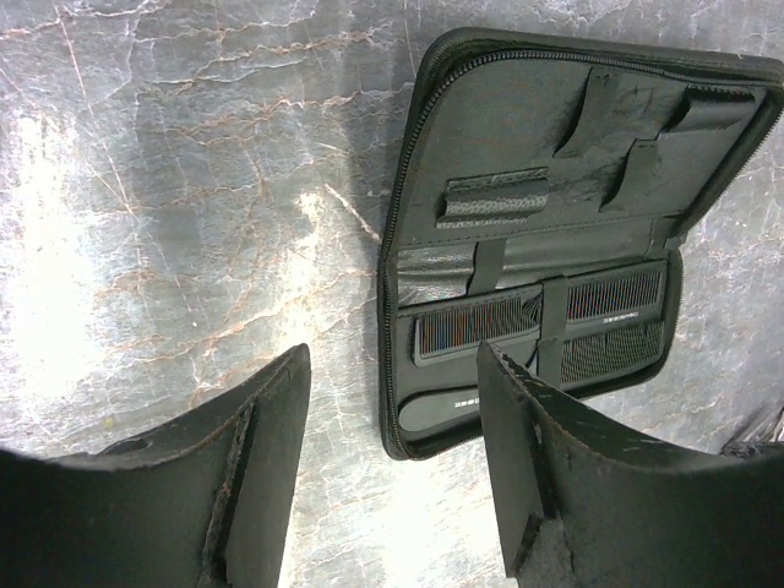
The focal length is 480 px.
**Is the narrow handle near (x=459, y=406) positioned to the left or right of the gripper in this frame?**
Confirmed: right.

**Quick check: fingertips to the narrow handle near (x=459, y=406), along the approach axis, how far?**
4.2 centimetres in the pointing direction.

